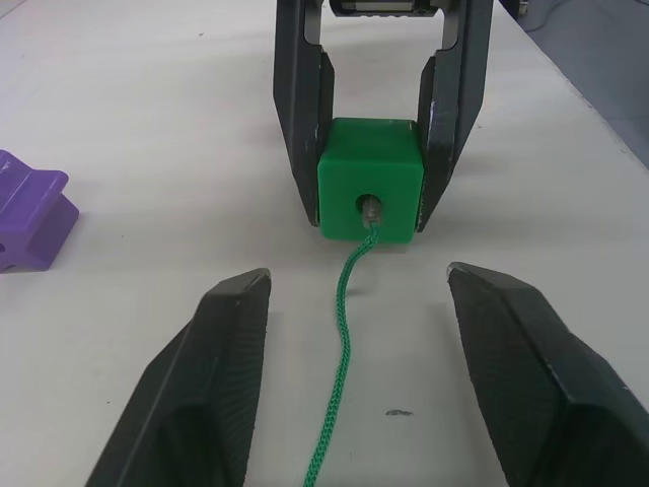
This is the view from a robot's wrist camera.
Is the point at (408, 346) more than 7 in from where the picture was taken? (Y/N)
N
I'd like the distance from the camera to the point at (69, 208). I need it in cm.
14.9 cm.
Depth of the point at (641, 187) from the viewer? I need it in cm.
14.1 cm, roughly.
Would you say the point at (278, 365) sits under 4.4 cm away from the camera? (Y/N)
N
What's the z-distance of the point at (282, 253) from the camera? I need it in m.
It's 0.129 m away.
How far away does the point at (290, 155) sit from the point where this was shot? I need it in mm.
Around 117 mm.
